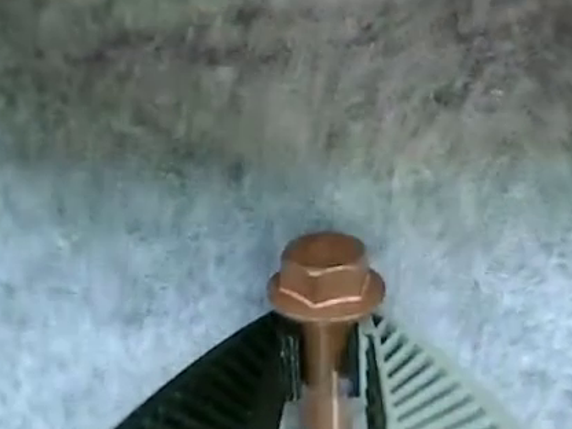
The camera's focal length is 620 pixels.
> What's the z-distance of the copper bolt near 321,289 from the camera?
Approx. 10.1cm
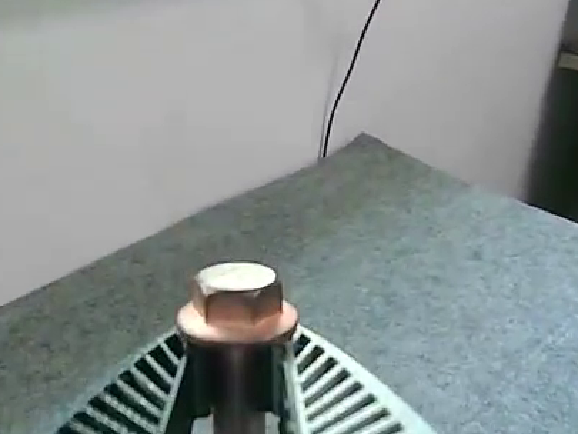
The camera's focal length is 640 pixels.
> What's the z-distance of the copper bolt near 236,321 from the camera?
Approx. 11.0cm
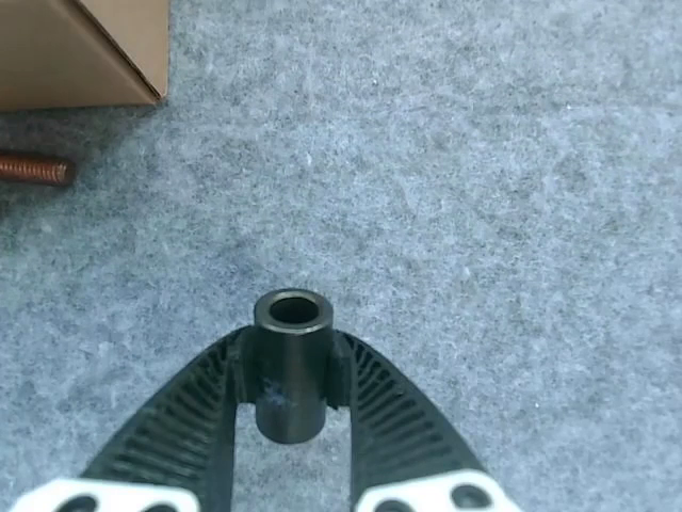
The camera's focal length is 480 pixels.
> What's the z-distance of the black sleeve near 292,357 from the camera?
Approx. 10.9cm
